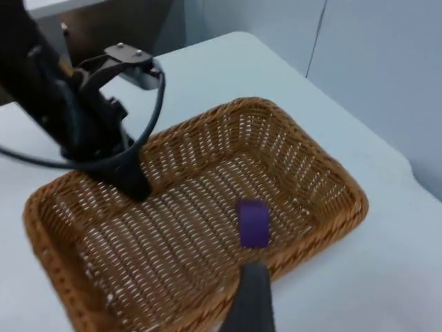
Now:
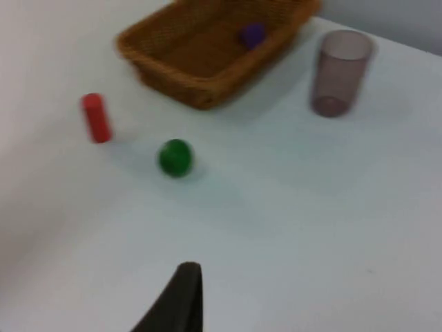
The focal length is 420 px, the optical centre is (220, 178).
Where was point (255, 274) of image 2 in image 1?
out of view
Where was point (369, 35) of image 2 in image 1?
out of view
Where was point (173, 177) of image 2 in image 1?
out of view
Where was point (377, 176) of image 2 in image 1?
out of view
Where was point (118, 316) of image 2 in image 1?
out of view
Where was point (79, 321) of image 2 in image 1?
out of view
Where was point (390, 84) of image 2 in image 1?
out of view
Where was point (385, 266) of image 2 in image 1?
out of view
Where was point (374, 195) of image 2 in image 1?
out of view
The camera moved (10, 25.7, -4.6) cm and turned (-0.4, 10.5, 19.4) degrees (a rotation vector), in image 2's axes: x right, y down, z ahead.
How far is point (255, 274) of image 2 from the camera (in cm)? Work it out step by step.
Match in image 1: out of view, so can't triangulate
Depth ≈ 43.1 cm
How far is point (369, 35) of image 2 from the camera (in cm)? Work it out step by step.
Match in image 1: out of view, so can't triangulate
Depth ≈ 72.9 cm
